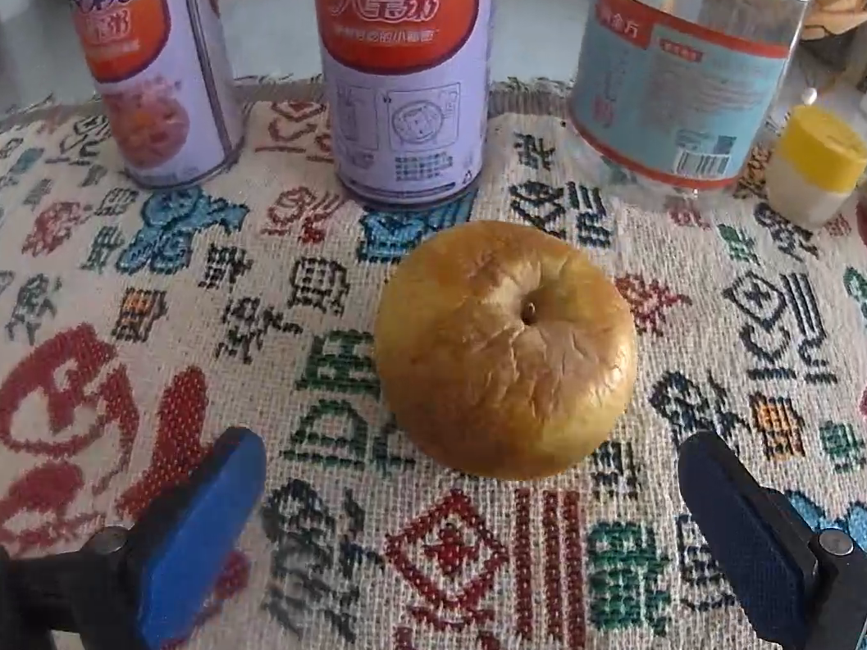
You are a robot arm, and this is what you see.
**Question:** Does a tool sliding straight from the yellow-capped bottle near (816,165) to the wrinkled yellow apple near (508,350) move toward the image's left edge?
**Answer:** yes

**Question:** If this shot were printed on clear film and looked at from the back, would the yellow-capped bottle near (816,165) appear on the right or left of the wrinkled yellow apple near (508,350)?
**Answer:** left

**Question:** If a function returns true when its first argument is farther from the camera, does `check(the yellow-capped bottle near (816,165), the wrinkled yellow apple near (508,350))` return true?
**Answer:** yes

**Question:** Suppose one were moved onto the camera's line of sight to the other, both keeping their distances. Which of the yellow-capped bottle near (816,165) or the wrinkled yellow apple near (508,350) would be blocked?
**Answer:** the yellow-capped bottle

